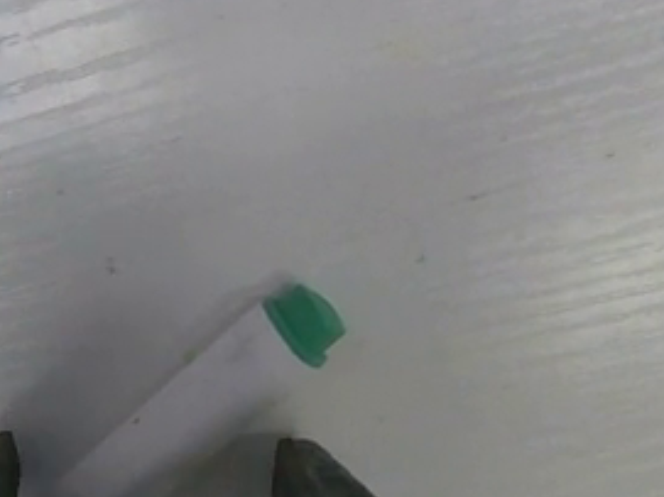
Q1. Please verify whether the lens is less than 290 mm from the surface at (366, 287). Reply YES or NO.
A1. YES.

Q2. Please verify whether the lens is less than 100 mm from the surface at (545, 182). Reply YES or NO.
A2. NO.

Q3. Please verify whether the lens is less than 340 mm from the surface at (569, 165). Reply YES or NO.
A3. YES.

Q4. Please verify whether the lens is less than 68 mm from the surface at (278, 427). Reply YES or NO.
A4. NO.

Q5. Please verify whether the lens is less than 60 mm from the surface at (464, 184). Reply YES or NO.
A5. NO.

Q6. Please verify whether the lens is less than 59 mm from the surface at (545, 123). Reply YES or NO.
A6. NO.

